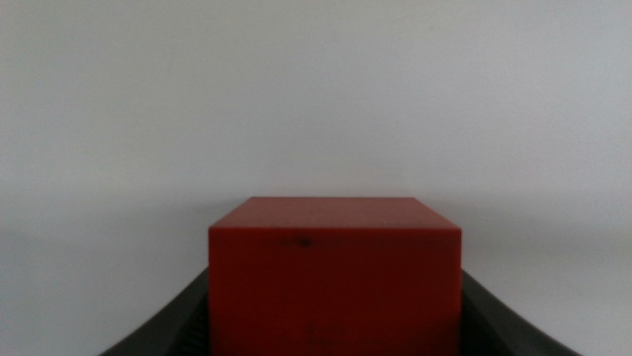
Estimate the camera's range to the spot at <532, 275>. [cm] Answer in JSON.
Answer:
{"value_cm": 14.4}
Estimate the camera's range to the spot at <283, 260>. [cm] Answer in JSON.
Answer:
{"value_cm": 9.1}
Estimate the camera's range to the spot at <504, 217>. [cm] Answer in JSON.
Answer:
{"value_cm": 14.2}
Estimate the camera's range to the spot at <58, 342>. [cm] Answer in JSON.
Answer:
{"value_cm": 15.1}
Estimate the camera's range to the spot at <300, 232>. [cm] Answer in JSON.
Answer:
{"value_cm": 9.1}
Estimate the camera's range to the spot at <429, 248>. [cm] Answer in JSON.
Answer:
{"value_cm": 9.2}
